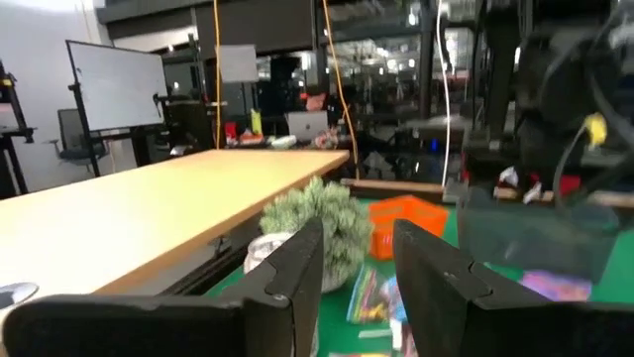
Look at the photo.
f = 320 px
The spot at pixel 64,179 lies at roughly 365cm from the camera.
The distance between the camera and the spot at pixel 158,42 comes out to 363cm.
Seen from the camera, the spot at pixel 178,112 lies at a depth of 242cm.
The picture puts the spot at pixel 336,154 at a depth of 127cm.
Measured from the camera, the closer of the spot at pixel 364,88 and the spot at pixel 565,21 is the spot at pixel 565,21.
